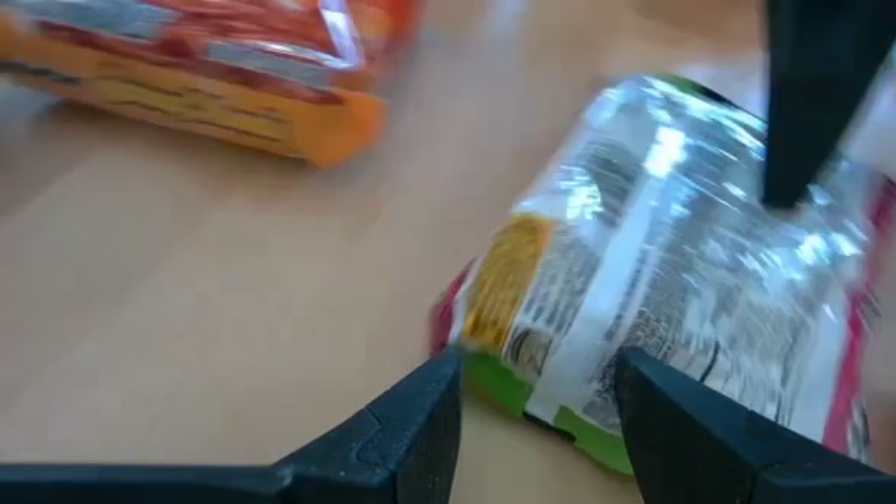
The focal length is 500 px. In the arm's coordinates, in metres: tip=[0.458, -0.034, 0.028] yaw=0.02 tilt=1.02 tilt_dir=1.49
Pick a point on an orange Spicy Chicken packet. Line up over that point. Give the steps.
Orange Spicy Chicken packet: at (252, 73)
Where the gripper would land: (517, 404)
Offset right in the image ≈ -0.086 m
Offset up in the image ≈ 0.088 m
Image right, in the arm's axes = (cos(yaw), sin(yaw)) = (cos(0.02), sin(0.02)) = (1.000, 0.020)
Image up, in the arm's axes = (-sin(yaw), cos(yaw)) = (-0.020, 1.000)
Move = offset right × image right + offset up × image up = -0.086 × (1.000, 0.020) + 0.088 × (-0.020, 1.000) = (-0.088, 0.086) m
New position = tip + move = (0.458, -0.034) + (-0.088, 0.086) = (0.370, 0.052) m
Distance to move = √((-0.088)² + 0.086²) = 0.123 m
Lined up to begin with (within 0.02 m)? 0.123 ≥ 0.02, so no
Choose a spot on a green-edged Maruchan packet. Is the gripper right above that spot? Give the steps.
Green-edged Maruchan packet: at (642, 258)
Where the gripper would land: (517, 404)
Offset right in the image ≈ 0.030 m
Offset up in the image ≈ 0.032 m
Image right, in the arm's axes = (cos(yaw), sin(yaw)) = (cos(0.02), sin(0.02)) = (1.000, 0.020)
Image up, in the arm's axes = (-sin(yaw), cos(yaw)) = (-0.020, 1.000)
Move = offset right × image right + offset up × image up = 0.030 × (1.000, 0.020) + 0.032 × (-0.020, 1.000) = (0.029, 0.033) m
New position = tip + move = (0.458, -0.034) + (0.029, 0.033) = (0.487, -0.001) m
Distance to move = √(0.029² + 0.033²) = 0.044 m
Lined up (within 0.02 m)? 0.044 ≥ 0.02, so no
